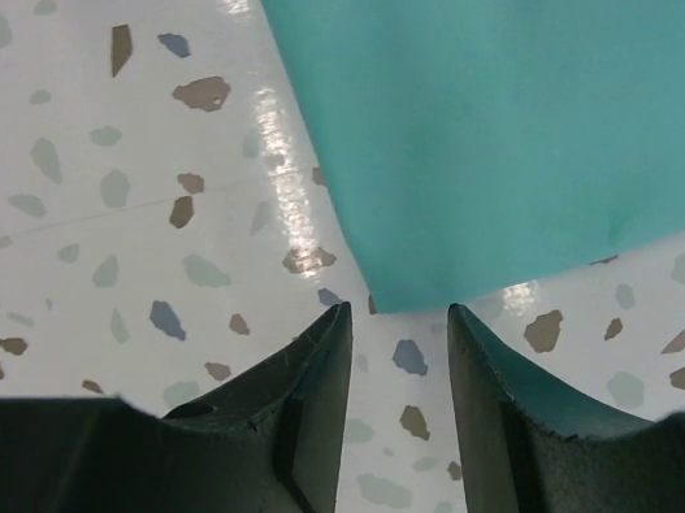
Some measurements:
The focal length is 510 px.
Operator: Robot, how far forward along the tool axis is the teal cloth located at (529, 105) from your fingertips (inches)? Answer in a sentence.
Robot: Counting only the direction the gripper points, the teal cloth is ahead of the jaw tips by 3.1 in.
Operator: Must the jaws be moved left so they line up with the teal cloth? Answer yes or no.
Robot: No
